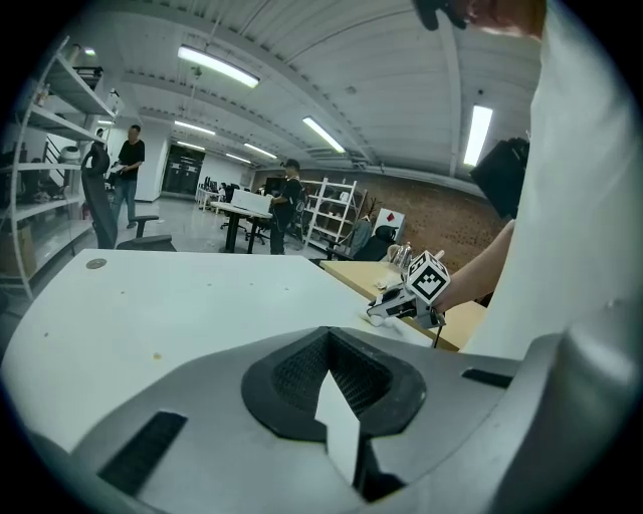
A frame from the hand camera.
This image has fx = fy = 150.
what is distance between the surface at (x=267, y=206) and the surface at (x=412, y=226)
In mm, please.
3058mm
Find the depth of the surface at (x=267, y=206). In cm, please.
194.8cm
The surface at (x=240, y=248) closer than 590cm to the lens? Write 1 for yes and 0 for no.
1
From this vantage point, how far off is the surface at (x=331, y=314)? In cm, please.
34.3cm
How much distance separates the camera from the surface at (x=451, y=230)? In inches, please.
104.6in
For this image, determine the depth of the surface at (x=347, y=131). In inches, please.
96.1in
